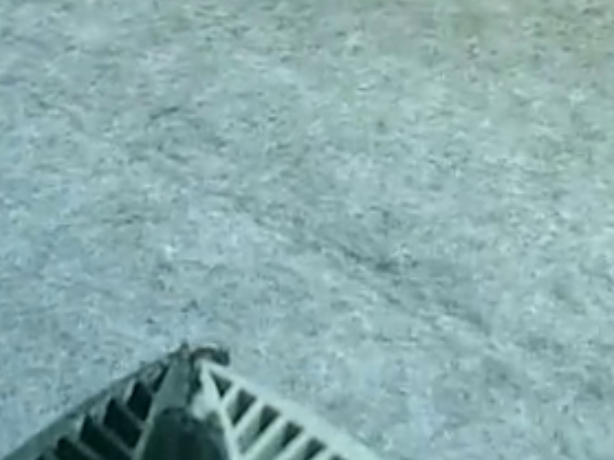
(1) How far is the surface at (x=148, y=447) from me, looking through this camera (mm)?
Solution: 118 mm
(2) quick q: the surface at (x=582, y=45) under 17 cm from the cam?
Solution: Nope
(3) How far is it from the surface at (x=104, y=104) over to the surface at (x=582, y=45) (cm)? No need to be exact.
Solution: 16 cm
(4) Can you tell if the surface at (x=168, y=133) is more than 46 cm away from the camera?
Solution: Nope
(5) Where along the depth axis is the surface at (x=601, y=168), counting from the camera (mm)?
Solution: 299 mm
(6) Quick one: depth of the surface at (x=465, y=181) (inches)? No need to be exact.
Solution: 12 in
